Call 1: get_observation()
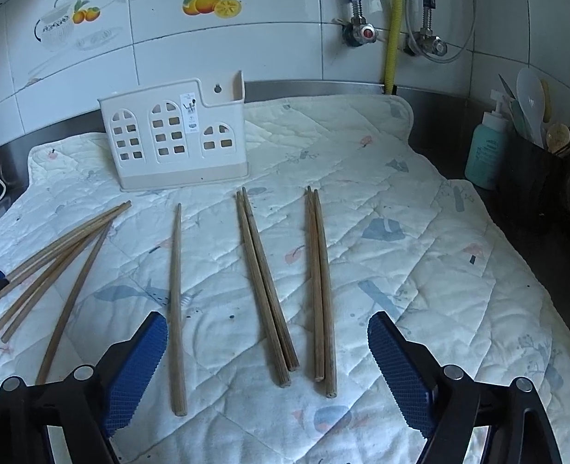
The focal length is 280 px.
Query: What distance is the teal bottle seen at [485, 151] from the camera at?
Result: Approximately 35.3 cm.
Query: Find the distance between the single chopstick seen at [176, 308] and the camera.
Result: Approximately 19.9 cm.
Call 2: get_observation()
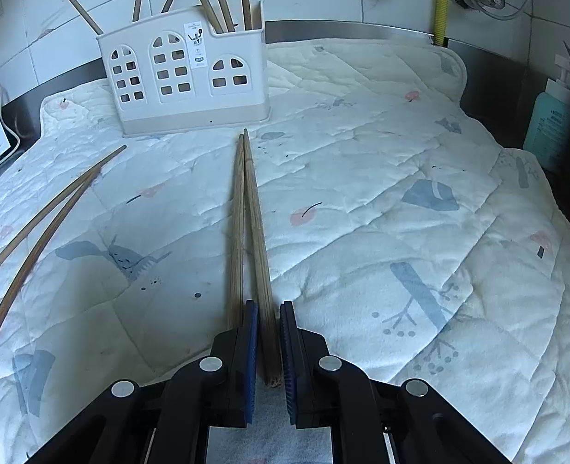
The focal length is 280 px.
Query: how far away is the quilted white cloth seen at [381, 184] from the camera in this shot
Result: Approximately 20.1 cm.
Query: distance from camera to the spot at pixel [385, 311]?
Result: Approximately 12.3 cm.
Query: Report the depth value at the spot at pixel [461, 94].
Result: Approximately 35.1 cm.
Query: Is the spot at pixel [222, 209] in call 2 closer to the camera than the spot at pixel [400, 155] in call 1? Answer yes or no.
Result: Yes.
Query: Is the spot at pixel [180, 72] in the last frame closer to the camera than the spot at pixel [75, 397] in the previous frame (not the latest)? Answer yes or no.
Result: No.
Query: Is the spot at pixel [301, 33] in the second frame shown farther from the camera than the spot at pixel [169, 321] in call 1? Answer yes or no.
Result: Yes.
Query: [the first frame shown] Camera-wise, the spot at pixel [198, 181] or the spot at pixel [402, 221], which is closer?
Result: The spot at pixel [402, 221].
